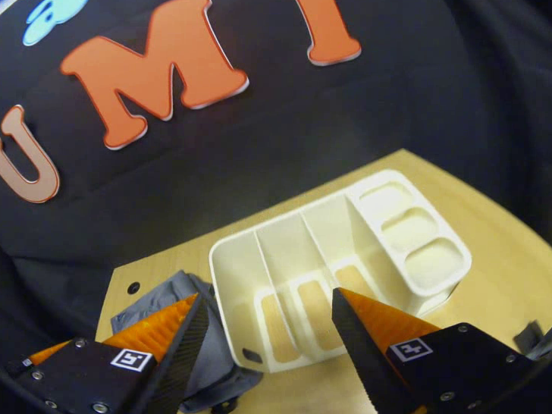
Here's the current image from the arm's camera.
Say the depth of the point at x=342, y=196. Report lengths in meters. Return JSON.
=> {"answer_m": 0.366}
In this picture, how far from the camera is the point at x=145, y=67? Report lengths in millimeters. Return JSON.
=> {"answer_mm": 341}
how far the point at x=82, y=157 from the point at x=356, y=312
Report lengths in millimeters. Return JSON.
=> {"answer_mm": 617}
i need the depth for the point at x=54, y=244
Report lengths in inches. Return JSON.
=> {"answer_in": 20.0}
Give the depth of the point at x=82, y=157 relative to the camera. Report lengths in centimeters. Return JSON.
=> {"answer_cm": 42.5}
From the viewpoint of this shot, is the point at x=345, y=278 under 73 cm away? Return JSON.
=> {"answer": true}
